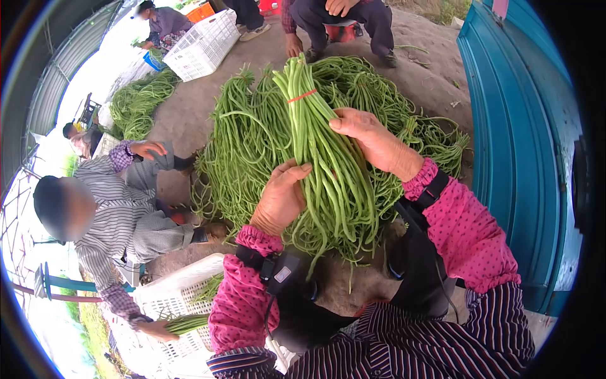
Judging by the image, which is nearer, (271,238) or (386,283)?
(271,238)

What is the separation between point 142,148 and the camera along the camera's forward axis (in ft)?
1.838

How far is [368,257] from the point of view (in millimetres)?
634

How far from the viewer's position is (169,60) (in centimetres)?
112.0

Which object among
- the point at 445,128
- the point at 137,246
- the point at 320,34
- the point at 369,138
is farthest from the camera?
the point at 320,34

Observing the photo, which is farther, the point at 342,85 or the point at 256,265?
the point at 342,85

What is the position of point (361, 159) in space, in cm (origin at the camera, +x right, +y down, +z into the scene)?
(11.5, -4.3, 30.4)

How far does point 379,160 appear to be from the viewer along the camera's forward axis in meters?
0.262

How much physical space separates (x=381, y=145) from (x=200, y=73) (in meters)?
1.527

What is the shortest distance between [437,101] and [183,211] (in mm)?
1450

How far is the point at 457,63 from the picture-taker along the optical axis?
2.294ft

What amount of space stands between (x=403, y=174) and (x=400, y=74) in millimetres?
908

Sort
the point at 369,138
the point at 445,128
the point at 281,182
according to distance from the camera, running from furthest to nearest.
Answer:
the point at 445,128, the point at 281,182, the point at 369,138

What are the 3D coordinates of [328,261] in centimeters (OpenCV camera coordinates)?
(13.8, 28.5, 67.9)

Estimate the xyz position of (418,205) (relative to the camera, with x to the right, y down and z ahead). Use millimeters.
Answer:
(188, 30, 243)

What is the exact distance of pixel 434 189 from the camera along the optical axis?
0.220 metres

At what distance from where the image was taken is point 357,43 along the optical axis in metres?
0.934

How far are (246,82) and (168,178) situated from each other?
0.798m

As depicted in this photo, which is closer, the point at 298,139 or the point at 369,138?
the point at 369,138

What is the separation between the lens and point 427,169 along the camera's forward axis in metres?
0.217

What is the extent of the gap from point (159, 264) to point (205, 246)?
45.1 centimetres

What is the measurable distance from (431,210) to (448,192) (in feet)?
0.122

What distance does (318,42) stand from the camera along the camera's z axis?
854mm
